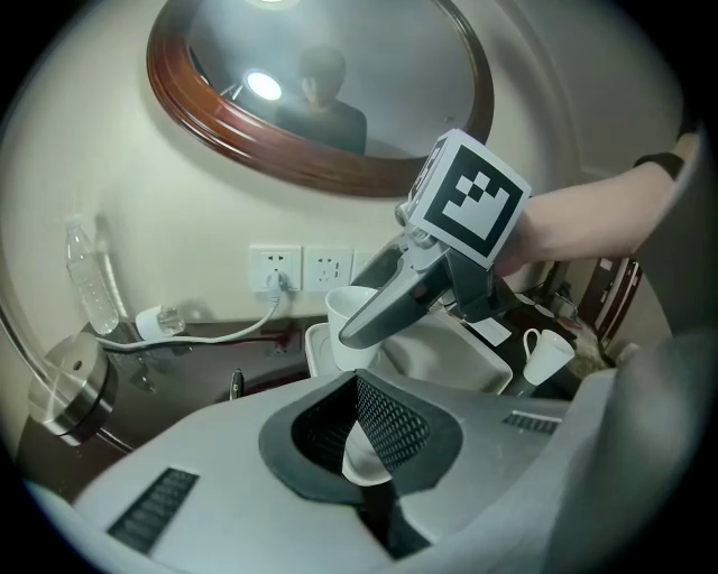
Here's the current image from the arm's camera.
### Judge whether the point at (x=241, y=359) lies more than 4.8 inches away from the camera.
Yep.

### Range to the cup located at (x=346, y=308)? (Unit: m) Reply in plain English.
From where the picture was taken, the cup located at (x=346, y=308) is about 0.212 meters away.

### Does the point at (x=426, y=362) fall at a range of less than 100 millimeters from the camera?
Nope.

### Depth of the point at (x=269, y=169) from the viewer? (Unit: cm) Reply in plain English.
The point at (x=269, y=169) has a depth from the camera of 19.8 centimeters.

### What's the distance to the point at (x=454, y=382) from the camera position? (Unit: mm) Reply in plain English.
The point at (x=454, y=382) sits 220 millimeters from the camera.

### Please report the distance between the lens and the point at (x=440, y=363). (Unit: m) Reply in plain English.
The distance between the lens and the point at (x=440, y=363) is 0.253 meters.

